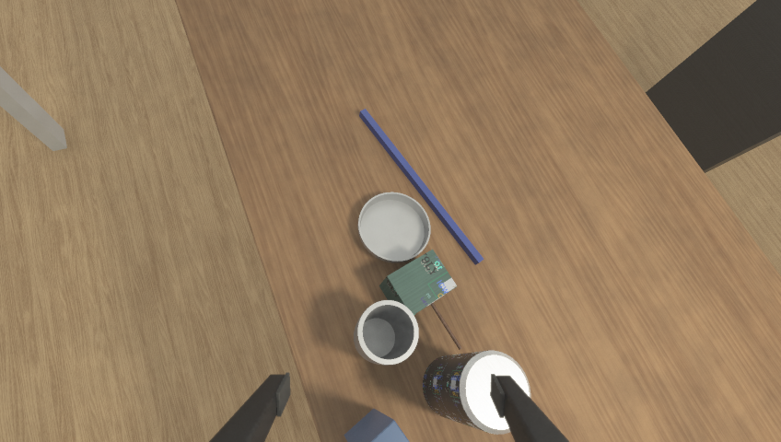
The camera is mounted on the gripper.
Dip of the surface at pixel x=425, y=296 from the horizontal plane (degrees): 0
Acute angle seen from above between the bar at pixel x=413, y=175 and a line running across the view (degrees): 53
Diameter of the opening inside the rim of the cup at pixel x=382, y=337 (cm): 5
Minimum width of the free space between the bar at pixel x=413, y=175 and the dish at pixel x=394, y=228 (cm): 2
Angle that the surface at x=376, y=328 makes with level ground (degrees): 0
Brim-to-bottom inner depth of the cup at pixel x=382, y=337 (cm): 7
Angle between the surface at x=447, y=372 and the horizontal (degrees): 90
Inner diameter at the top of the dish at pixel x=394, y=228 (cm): 9
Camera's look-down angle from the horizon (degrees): 65
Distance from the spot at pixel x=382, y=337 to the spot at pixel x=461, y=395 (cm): 14
